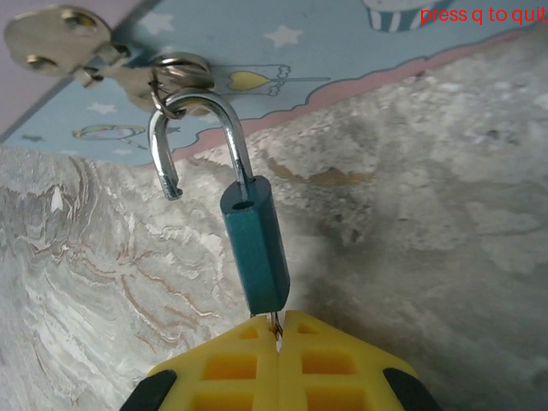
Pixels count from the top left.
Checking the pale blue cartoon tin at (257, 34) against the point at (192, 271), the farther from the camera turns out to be the point at (192, 271).
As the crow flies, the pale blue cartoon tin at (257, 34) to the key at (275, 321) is 6.5 cm.
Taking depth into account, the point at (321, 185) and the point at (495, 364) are 5.8 cm apart.
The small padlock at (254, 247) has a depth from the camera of 7.2 cm.
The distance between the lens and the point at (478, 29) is 6.6 cm.
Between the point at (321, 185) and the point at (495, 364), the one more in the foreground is the point at (495, 364).
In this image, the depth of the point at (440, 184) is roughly 7.7 cm.
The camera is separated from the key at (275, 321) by 8.4 cm.
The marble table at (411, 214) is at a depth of 8.0 cm.
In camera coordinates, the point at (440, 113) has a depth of 7.8 cm.
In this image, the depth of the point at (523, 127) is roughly 6.7 cm.
